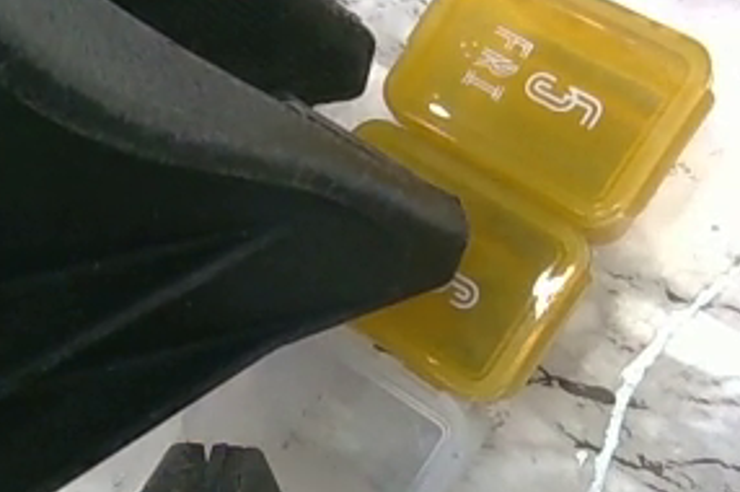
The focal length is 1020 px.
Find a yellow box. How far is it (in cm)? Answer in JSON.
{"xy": [560, 94], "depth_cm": 14.1}
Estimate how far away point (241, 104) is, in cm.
9.7
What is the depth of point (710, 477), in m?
0.150
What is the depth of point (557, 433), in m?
0.159
